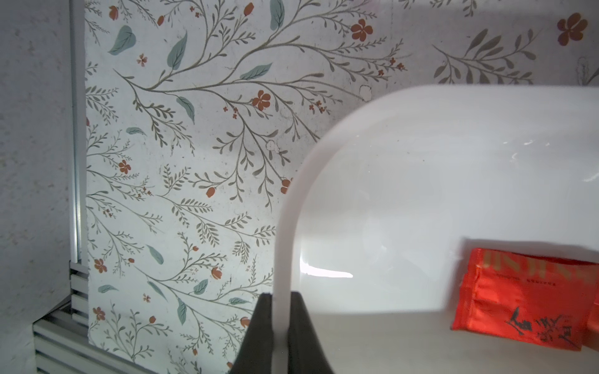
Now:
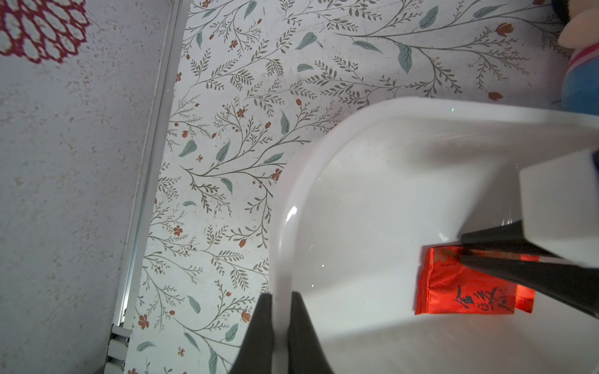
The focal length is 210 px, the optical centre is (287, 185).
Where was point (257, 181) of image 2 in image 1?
[230, 107]
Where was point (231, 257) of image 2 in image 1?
[197, 208]
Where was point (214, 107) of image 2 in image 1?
out of view
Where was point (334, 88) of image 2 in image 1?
out of view
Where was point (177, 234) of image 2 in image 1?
[124, 171]
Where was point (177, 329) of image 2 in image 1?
[139, 277]
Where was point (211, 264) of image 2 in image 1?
[172, 213]
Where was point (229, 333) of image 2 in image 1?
[198, 287]
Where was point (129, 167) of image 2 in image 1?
[44, 64]
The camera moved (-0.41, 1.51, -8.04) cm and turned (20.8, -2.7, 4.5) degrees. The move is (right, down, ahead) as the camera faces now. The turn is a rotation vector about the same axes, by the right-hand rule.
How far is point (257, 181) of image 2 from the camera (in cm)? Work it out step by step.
In image 1: (230, 107)
Lens distortion: small
Corrected for the turn = (230, 107) rotated by (-20.8, 2.7, -4.5) degrees = (241, 191)
Parallax in x = 241 − 257 = -16 px
Pixels from centre = 241 − 287 = -46 px
Depth = (focal length × move right − pixels from centre × move ahead) / parallax = (210 × (-0.41) − (-46) × (-8.04)) / (-16) = (-86.1 − 369.84) / (-16) = -455.94 / (-16) = 28.5 cm
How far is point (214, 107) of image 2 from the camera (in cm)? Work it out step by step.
In image 1: out of view, so can't triangulate
Estimated depth ≈ 32.4 cm
